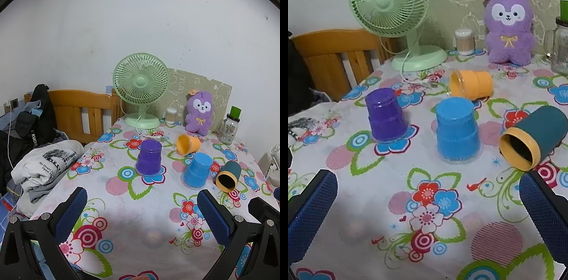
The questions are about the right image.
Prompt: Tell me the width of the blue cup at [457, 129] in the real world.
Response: approx. 6.0 cm

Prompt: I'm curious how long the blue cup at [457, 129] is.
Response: approx. 9.4 cm

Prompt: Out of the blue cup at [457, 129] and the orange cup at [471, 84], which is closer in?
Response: the blue cup

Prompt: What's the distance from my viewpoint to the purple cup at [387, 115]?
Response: approx. 35.5 cm

